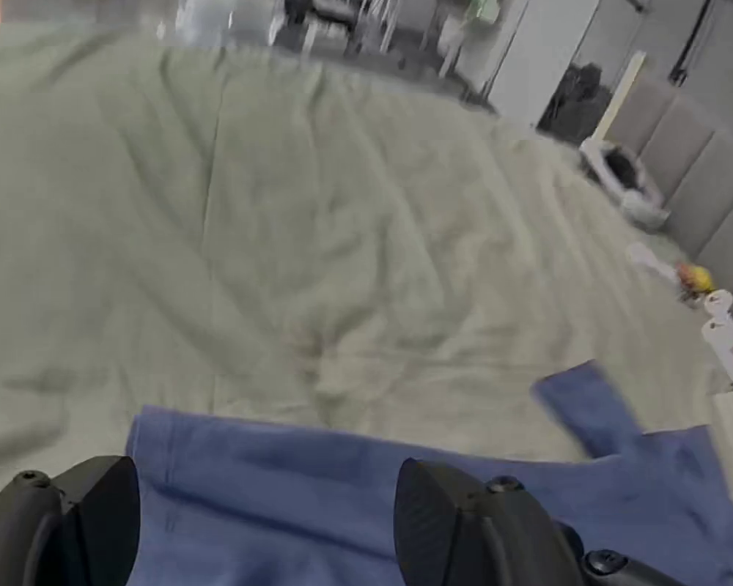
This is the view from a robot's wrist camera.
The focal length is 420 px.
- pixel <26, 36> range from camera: 48.2 cm
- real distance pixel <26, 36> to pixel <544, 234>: 94.6 cm
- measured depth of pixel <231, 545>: 16.4 cm
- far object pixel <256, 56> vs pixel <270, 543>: pixel <256, 56>
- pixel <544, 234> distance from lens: 57.6 cm
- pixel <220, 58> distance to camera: 62.5 cm
